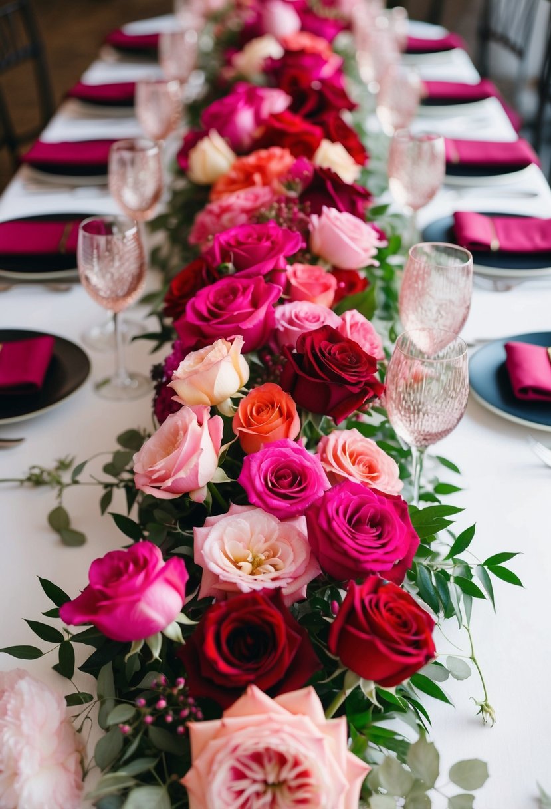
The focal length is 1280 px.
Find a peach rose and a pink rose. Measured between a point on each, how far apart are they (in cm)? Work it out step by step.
Peach rose: pixel (254, 555), depth ≈ 99.4 cm
Pink rose: pixel (130, 593), depth ≈ 91.3 cm
Offset across the image ≈ 8.9 cm
Depth offset = 99.4 - 91.3 = 8.1 cm
Total distance = √(offset across the image² + depth offset²) = √(8.9² + 8.1²) = 12.0 cm
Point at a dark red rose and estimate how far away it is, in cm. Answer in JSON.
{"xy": [247, 648], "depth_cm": 92.6}
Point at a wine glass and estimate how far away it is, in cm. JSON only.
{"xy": [113, 287], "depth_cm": 141.5}
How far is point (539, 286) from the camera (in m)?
1.667
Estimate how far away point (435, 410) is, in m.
1.131
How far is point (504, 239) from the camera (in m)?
1.719
